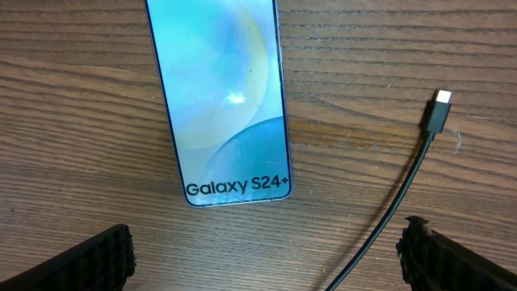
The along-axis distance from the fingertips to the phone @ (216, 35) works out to 3.7 in.
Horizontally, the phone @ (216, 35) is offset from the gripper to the left.
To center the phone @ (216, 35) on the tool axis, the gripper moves 1.0 in left and 2.5 in up.
